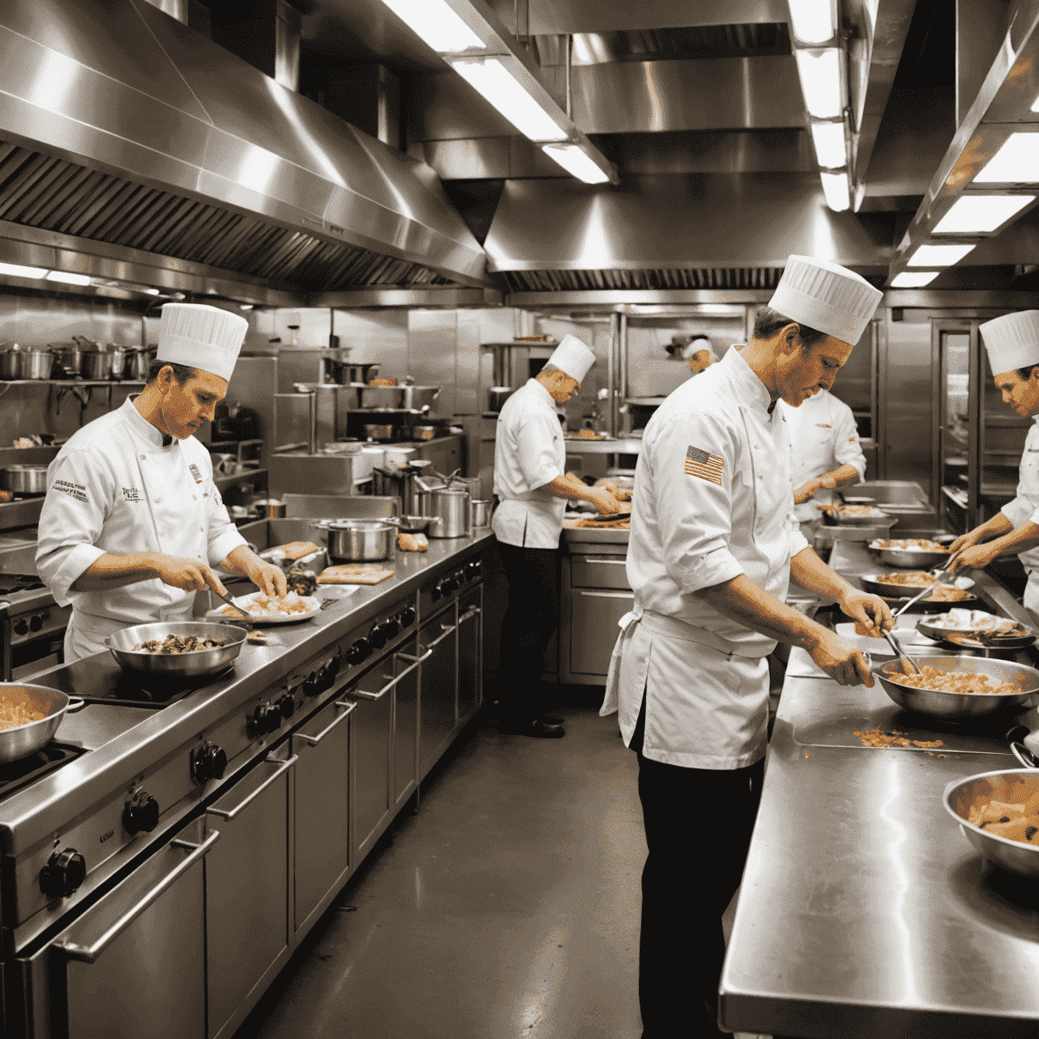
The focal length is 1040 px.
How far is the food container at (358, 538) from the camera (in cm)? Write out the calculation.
Edges: (318, 528), (398, 528)
True span ≈ 33.2 cm
Apparent span = 398 − 318 = 80 px
Depth = focal length × true span / apparent span = 1040 × 33.2 / 80 = 431.6 cm
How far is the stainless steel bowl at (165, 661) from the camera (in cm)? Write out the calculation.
Edges: (106, 642), (244, 642)
True span ≈ 31.4 cm
Apparent span = 244 − 106 = 138 px
Depth = focal length × true span / apparent span = 1040 × 31.4 / 138 = 236.6 cm
